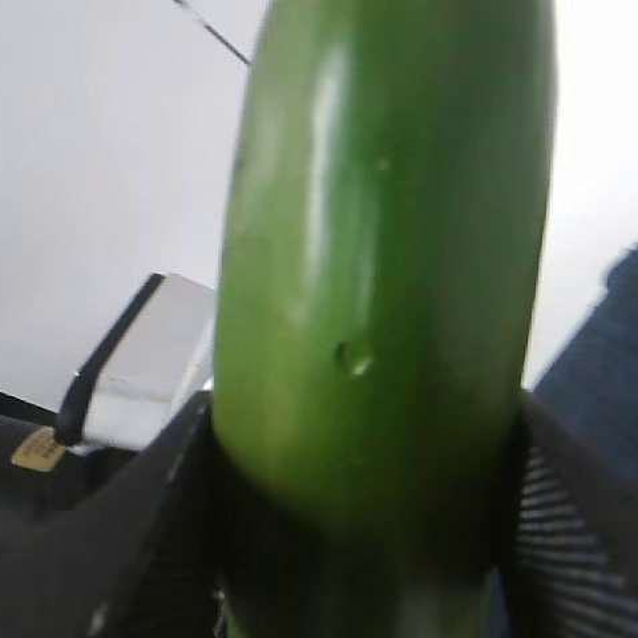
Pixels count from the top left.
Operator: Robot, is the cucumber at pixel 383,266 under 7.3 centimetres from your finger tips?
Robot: yes
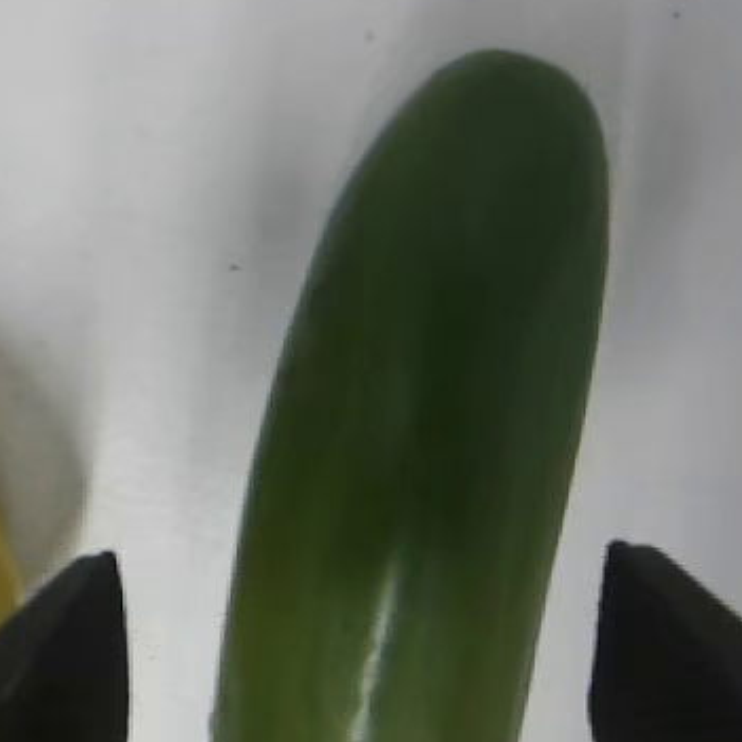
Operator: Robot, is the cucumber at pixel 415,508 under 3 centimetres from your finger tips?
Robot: yes
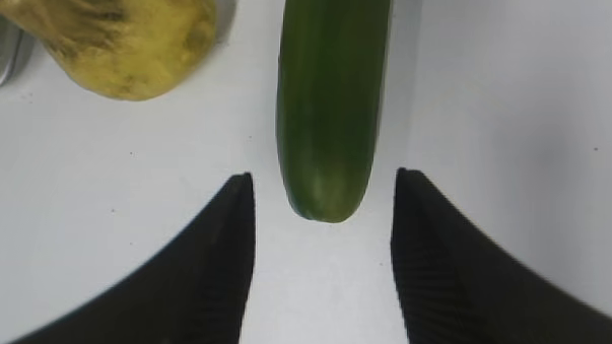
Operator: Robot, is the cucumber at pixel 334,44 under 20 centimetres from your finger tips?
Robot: yes
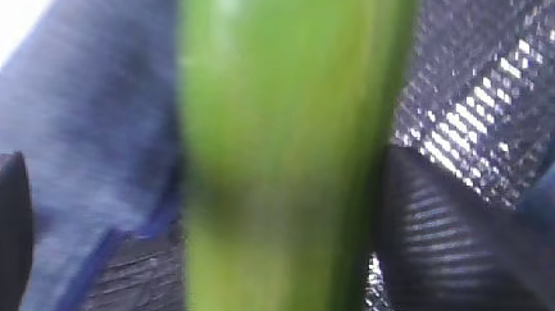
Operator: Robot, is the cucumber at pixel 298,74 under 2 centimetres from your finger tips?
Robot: no
